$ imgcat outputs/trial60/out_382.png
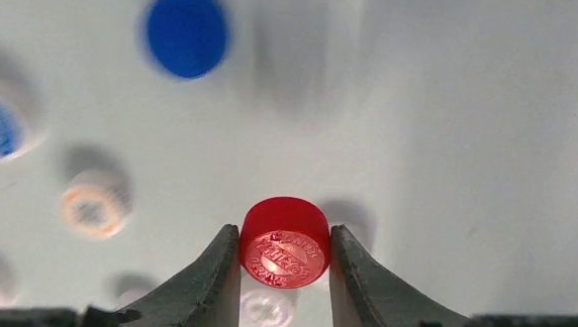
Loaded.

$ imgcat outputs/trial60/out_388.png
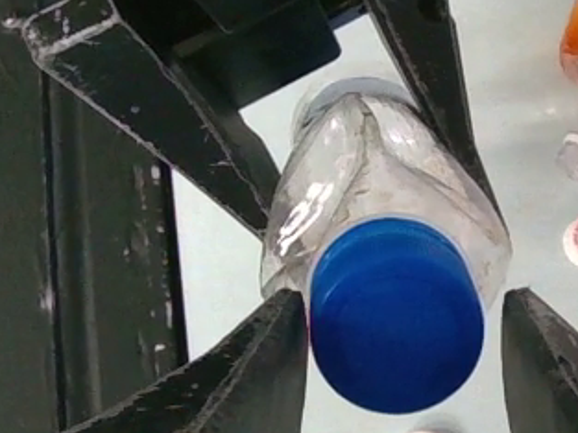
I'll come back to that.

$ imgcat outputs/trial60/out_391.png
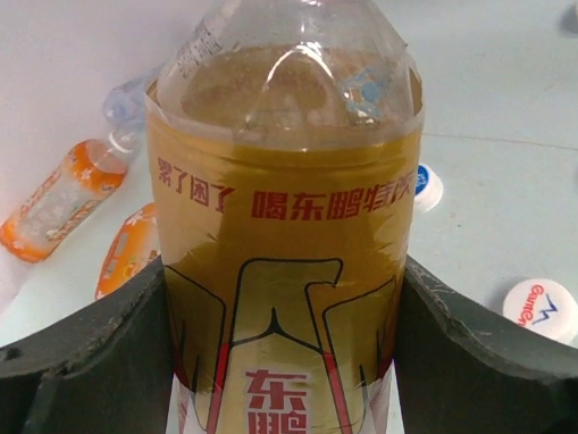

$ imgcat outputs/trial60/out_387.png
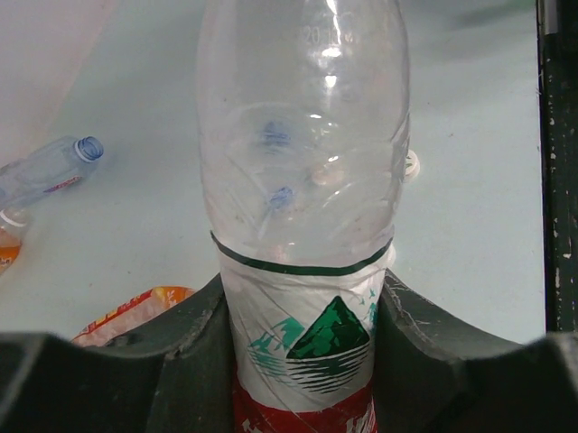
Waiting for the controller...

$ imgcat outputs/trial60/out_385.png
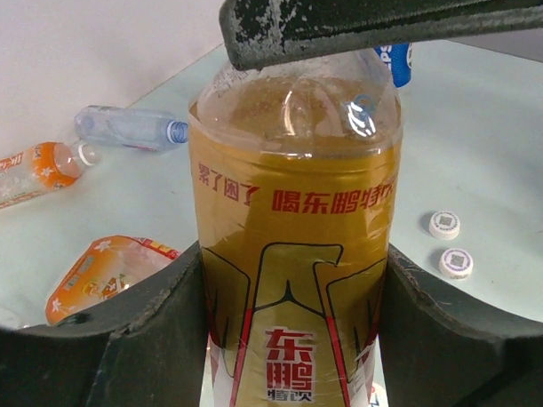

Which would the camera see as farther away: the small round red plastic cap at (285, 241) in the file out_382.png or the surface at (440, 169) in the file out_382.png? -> surface at (440, 169) in the file out_382.png
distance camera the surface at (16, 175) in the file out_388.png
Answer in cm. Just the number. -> 45.7
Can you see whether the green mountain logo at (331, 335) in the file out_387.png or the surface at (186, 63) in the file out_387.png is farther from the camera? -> surface at (186, 63) in the file out_387.png
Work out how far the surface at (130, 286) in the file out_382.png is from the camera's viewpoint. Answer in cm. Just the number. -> 22.3
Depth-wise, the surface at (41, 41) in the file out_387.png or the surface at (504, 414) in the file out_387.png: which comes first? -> surface at (504, 414) in the file out_387.png
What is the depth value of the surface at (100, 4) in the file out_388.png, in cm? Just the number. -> 17.4
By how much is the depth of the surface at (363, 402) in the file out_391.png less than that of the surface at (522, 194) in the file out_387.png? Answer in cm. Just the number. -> 17.3
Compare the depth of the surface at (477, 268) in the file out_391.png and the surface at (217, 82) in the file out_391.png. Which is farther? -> surface at (477, 268) in the file out_391.png
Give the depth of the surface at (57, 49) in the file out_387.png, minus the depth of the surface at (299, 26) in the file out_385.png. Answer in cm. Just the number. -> 61.7
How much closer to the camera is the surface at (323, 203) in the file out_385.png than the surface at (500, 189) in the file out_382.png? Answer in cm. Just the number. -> 8.4
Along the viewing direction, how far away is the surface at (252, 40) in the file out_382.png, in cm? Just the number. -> 16.0
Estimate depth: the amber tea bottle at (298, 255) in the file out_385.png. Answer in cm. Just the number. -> 10.1
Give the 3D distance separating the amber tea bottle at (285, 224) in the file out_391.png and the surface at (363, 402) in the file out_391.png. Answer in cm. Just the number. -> 5.6
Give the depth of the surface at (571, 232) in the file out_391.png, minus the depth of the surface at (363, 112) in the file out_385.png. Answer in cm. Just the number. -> 14.6
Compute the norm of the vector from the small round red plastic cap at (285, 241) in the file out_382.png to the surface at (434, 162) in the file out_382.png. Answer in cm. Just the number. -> 7.6
